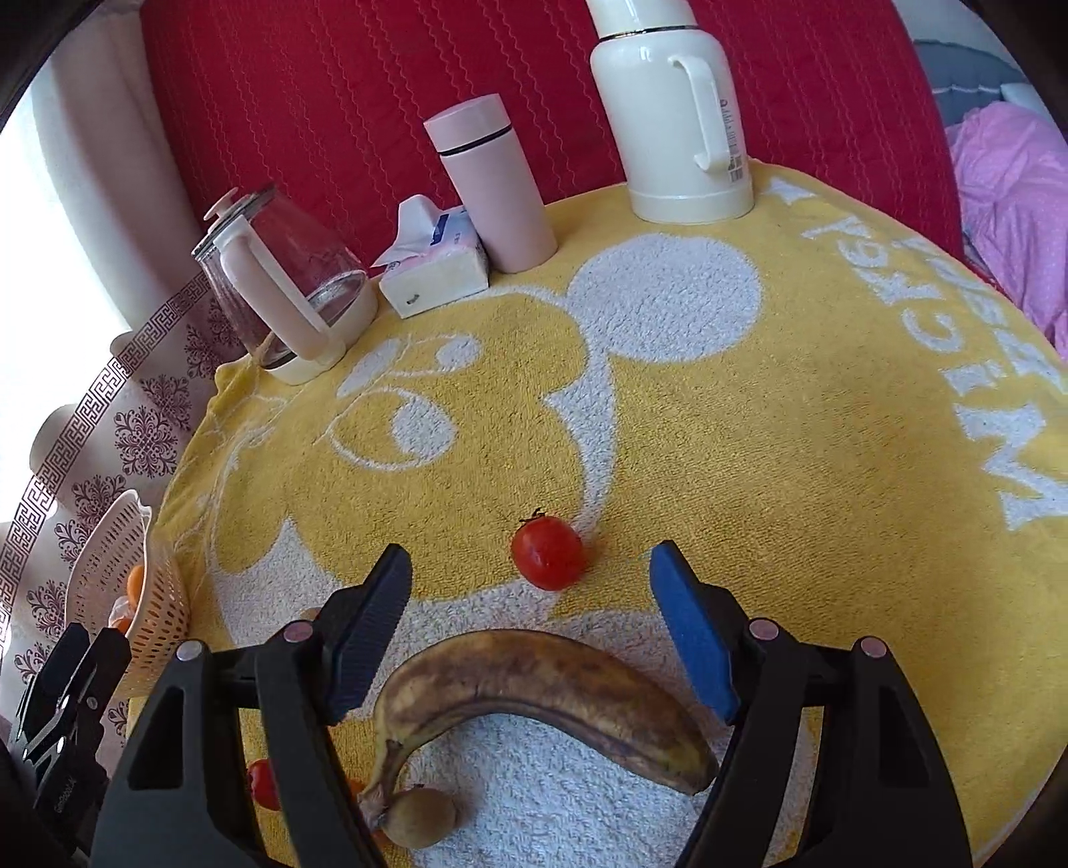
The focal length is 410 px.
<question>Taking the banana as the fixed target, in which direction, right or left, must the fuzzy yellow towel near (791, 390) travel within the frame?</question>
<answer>left</answer>
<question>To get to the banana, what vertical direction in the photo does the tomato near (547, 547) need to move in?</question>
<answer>down</answer>
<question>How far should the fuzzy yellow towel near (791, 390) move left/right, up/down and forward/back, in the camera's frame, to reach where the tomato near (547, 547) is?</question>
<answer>12.2 cm left; 6.3 cm down; 2.7 cm back</answer>
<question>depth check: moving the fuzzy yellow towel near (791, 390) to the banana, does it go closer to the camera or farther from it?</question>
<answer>closer</answer>
